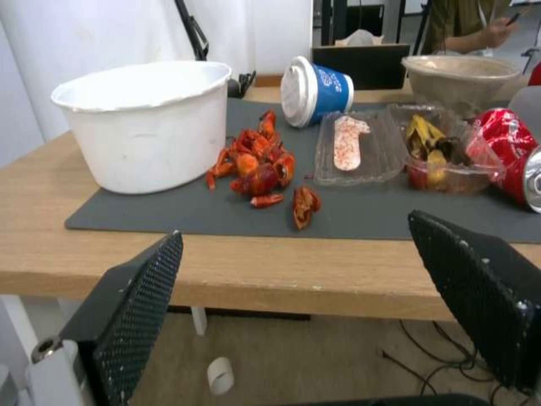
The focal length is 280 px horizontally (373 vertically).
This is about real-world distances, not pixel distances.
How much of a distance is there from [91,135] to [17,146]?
0.796m

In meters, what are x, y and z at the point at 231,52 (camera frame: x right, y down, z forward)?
(-0.106, -0.333, 0.790)

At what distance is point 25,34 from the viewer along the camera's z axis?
2.718 feet

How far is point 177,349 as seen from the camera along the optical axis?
3.588 ft

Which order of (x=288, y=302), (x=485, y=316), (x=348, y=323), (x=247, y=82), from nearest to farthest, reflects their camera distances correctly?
(x=485, y=316)
(x=288, y=302)
(x=247, y=82)
(x=348, y=323)

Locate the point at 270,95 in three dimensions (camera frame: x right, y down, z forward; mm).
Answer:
(6, -208, 689)

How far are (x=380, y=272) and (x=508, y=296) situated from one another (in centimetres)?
16.8

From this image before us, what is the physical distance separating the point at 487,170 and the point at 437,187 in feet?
0.156

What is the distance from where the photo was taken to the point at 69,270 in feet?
0.833

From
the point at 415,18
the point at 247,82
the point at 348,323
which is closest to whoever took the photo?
the point at 247,82

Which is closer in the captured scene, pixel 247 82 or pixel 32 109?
pixel 247 82

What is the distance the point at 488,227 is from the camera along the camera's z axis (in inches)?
10.55

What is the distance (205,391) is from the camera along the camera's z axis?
981 millimetres

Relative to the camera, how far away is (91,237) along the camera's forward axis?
291 millimetres

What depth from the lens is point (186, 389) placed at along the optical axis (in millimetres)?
986

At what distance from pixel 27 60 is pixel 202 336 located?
92.6 centimetres

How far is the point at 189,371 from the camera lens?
1.030 metres

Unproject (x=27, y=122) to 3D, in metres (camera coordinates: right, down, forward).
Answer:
(-0.764, -0.203, 0.872)

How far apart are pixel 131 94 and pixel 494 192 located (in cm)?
51.7

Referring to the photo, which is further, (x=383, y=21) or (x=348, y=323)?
(x=383, y=21)

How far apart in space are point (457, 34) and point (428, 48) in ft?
0.489

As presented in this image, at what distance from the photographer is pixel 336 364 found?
1024 mm

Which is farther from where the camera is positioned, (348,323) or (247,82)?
(348,323)
